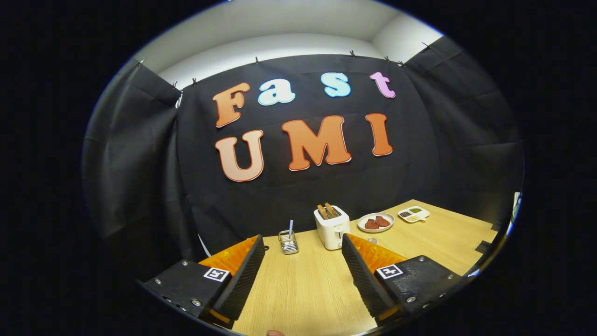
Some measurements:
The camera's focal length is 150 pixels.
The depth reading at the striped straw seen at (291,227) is 64cm.
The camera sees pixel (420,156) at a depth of 86cm.
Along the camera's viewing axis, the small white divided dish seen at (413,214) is 63cm out.
